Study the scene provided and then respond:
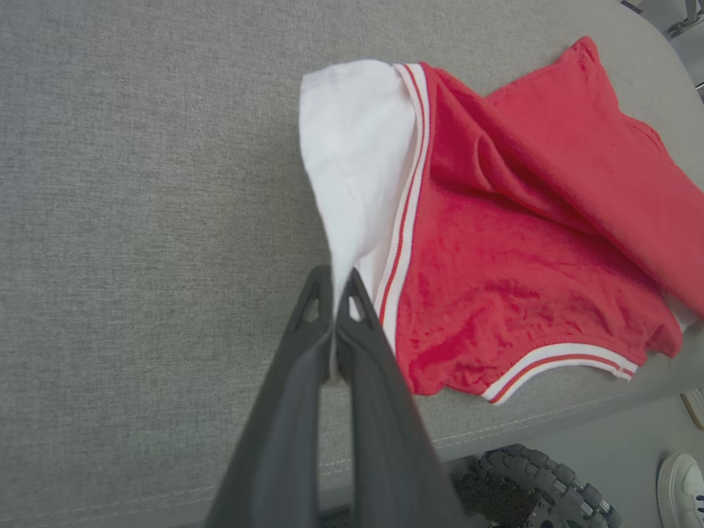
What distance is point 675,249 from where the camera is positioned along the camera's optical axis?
0.299 m

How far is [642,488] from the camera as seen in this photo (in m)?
0.688

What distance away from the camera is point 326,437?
0.172 meters

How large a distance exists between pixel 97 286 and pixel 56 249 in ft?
0.071

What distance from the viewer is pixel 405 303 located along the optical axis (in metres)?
0.188

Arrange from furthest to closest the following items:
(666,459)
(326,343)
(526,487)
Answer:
(666,459) → (526,487) → (326,343)

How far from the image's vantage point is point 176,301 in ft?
0.497

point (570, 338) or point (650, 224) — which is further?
point (650, 224)

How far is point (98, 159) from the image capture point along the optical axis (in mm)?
144

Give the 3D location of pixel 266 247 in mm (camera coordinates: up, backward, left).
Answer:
(8, -172, 42)

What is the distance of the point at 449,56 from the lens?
254 millimetres

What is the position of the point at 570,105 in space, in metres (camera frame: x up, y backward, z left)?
(0.128, -0.296, -0.176)

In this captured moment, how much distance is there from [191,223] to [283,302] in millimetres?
57

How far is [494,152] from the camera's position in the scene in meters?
0.211

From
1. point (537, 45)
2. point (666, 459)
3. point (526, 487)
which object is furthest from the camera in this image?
point (666, 459)

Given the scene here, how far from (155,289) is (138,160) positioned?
2.34 inches

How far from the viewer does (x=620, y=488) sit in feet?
2.156

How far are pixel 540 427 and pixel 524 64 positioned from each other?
273 millimetres

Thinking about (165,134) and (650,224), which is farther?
(650,224)

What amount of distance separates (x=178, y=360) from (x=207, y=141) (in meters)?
0.104

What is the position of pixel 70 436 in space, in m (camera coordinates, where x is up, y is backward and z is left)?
(-0.069, -0.130, 0.111)

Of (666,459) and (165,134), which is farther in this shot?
(666,459)

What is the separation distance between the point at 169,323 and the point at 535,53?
352mm
